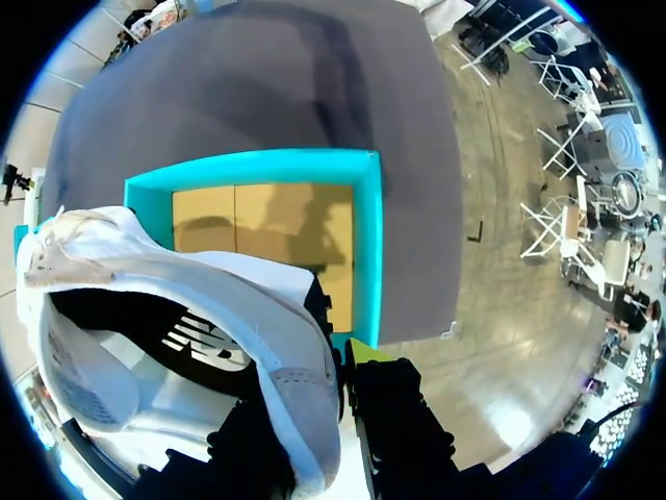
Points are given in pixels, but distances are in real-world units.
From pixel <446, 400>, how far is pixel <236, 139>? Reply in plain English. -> Approximately 220.9 centimetres.
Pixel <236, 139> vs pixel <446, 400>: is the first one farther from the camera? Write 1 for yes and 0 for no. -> 0
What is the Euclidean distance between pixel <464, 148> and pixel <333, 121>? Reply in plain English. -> Looks like 125.4 centimetres.
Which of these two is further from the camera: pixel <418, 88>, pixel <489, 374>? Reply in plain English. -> It would be pixel <489, 374>.
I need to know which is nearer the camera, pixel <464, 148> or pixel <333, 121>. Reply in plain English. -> It's pixel <333, 121>.
